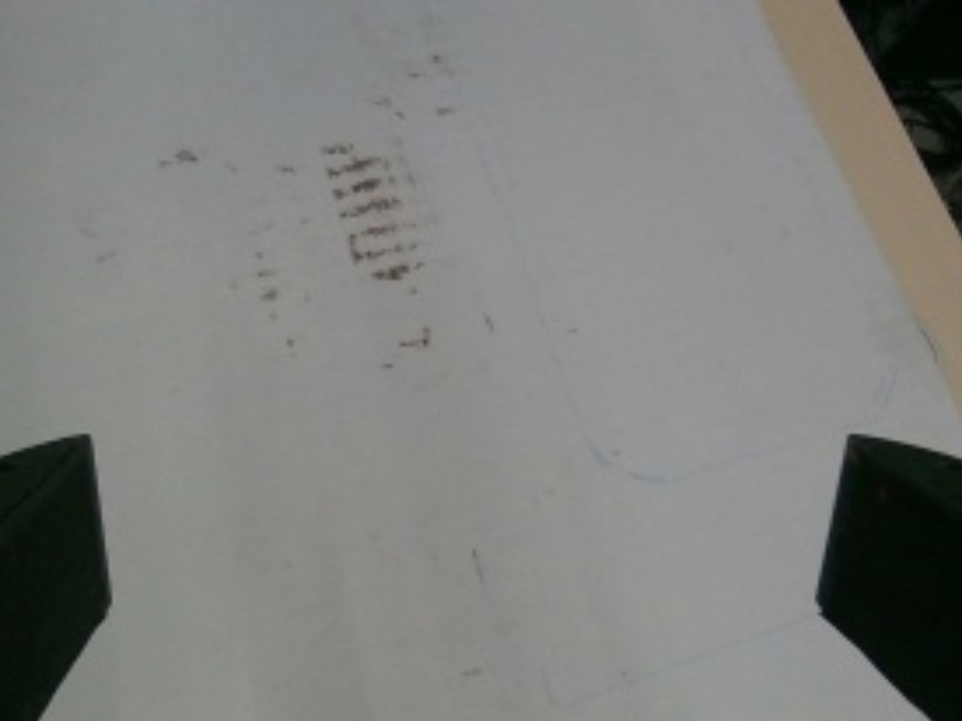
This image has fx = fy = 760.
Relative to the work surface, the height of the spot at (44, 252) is 0 cm.
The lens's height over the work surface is 29 cm.
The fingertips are 19 cm off the work surface.
